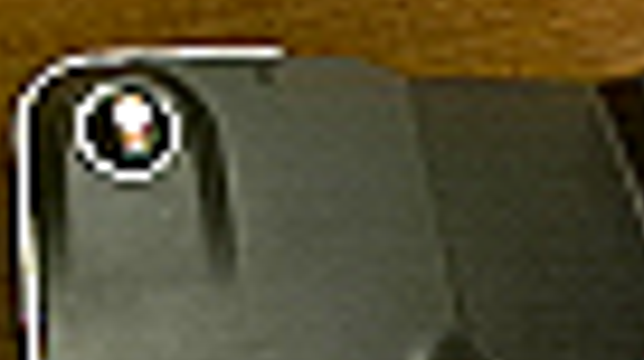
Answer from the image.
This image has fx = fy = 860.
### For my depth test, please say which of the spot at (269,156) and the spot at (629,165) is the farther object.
the spot at (629,165)

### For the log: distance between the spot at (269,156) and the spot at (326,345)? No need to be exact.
approx. 12 cm

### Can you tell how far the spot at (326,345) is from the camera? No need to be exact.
approx. 47 cm

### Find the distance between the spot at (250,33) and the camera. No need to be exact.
approx. 74 cm

